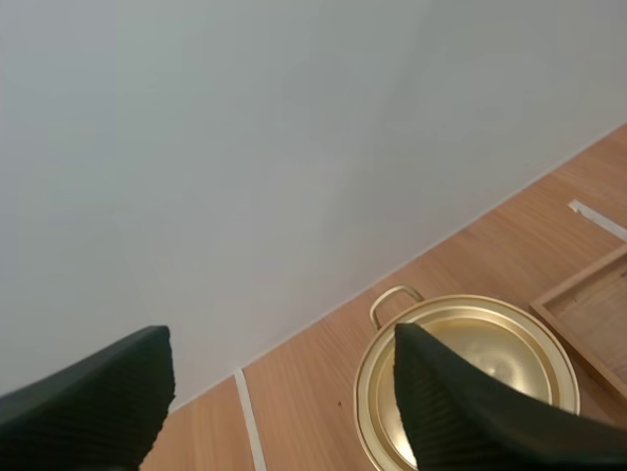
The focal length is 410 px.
Is the spot at pixel x=319, y=65 more remote from the camera than the spot at pixel x=225, y=376?
no
What's the distance from my viewpoint to the spot at pixel x=329, y=451?
40.6 centimetres.
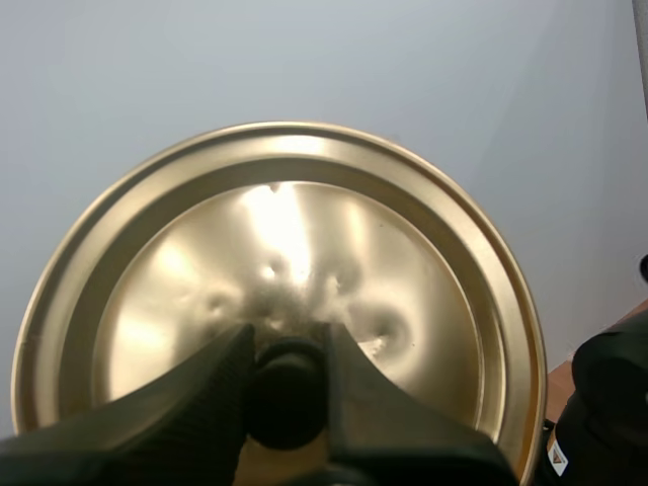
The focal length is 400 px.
Is the spot at pixel x=460, y=163 more remote from the camera than the spot at pixel x=126, y=26?
yes
What's the distance from my viewpoint to the spot at pixel x=63, y=292?
13.0 centimetres.
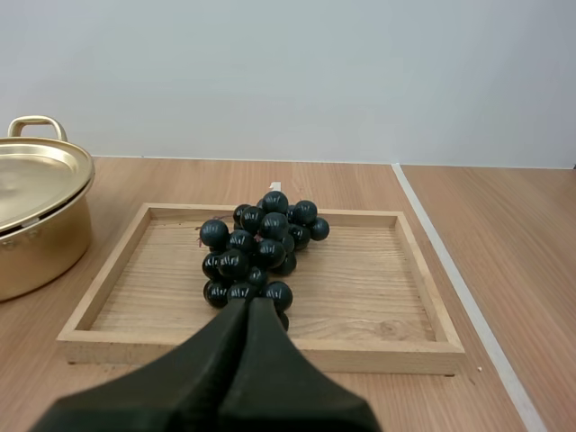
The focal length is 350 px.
Is the spot at pixel x=424, y=247 more remote from the camera than the spot at pixel x=133, y=56?
no
What's the distance from my viewpoint to the spot at pixel x=395, y=84?
42.7 centimetres.
